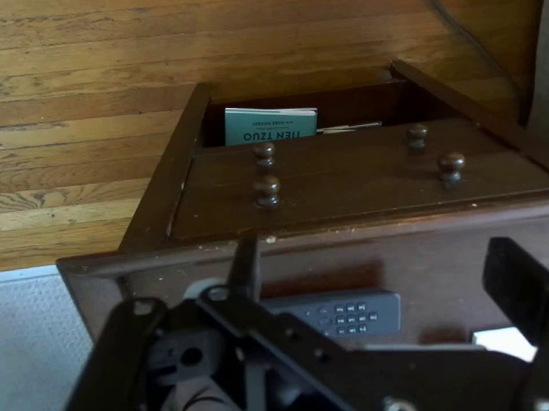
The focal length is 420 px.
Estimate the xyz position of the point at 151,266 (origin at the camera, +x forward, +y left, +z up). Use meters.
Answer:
(0.330, 0.096, -0.047)

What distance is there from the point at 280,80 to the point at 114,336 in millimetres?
892

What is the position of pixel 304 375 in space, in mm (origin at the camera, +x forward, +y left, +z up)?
(79, -6, -32)

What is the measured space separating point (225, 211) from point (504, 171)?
0.925 feet

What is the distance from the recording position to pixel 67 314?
1207 mm

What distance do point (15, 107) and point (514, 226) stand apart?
39.26 inches

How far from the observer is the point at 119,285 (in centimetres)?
34.0

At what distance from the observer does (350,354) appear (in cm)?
8.5

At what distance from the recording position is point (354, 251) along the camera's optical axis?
35.8 cm

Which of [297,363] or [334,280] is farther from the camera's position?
[334,280]

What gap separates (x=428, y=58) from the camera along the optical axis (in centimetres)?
92.6

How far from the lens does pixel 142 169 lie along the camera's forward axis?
3.360 ft

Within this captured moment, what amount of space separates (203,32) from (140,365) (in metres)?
0.89

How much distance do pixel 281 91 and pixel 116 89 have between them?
36.1 centimetres

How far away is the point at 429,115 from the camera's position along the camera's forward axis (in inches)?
27.25

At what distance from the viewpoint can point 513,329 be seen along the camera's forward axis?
421mm

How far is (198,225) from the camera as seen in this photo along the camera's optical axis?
384 mm

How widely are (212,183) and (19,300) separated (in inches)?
38.99

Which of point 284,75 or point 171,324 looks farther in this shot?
point 284,75

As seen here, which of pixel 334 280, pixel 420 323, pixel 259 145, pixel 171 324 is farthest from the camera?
pixel 259 145

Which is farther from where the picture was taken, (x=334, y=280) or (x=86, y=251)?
(x=86, y=251)

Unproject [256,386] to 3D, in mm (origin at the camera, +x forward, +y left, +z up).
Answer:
(98, 4, -42)

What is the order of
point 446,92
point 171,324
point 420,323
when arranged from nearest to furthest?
point 171,324, point 420,323, point 446,92
